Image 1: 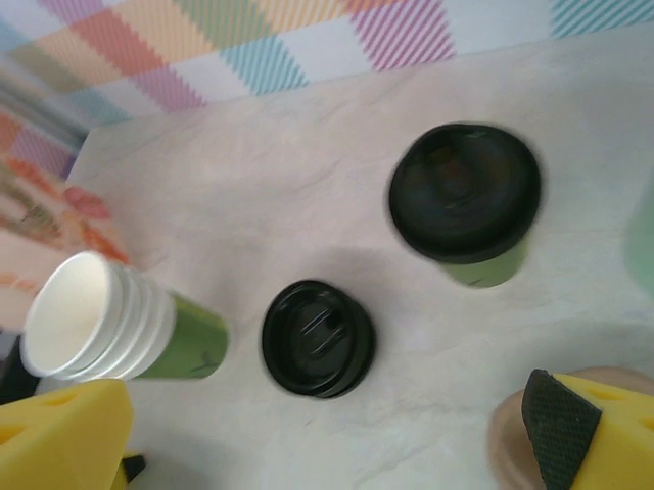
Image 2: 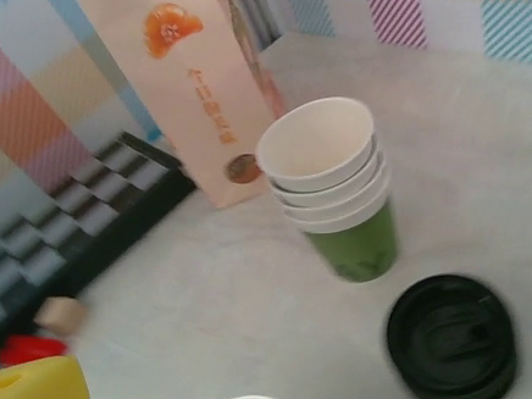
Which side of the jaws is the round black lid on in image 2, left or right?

right

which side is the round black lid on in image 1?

right

